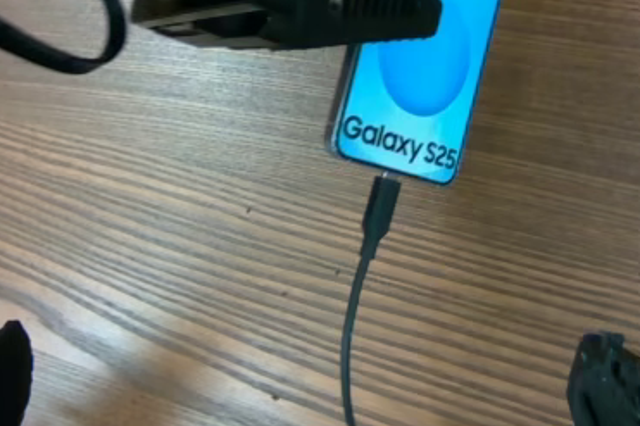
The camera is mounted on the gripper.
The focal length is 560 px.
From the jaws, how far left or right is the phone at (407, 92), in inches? Right by 1.7 inches.
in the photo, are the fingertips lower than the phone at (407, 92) Yes.
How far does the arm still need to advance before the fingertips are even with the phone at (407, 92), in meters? 0.148 meters.
